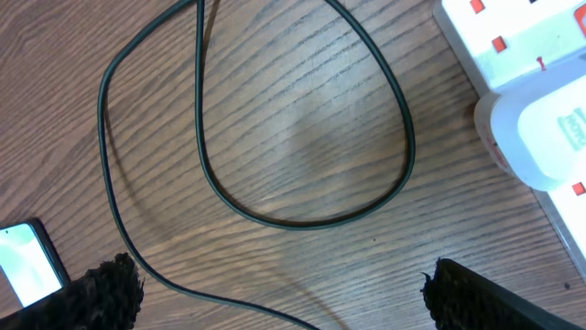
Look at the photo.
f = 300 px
Where's the phone relative to the claw, left or right? Left.
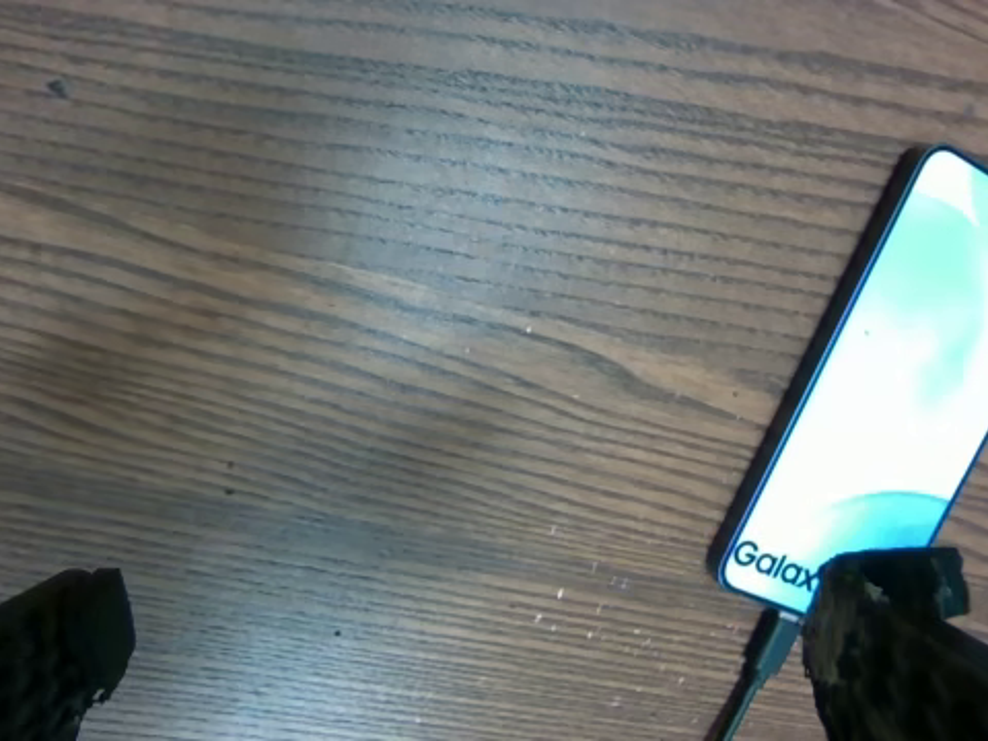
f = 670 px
Where's the phone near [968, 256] relative to the claw, left or right? Right.
